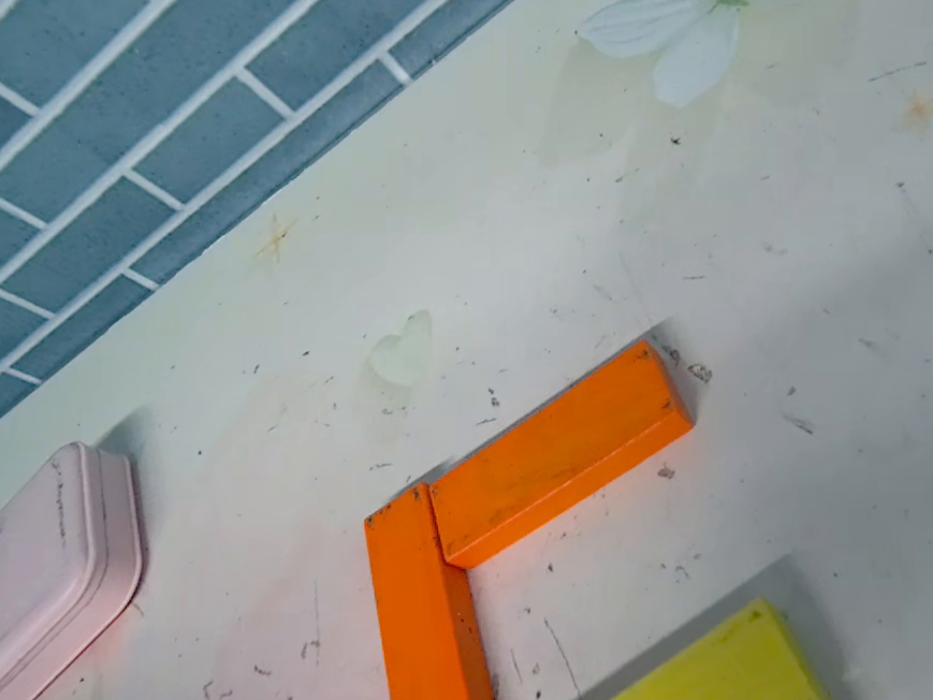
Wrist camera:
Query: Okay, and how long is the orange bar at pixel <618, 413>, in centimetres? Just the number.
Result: 9
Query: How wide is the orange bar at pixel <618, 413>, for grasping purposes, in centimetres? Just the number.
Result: 3
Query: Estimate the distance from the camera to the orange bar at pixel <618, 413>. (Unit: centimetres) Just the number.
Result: 23
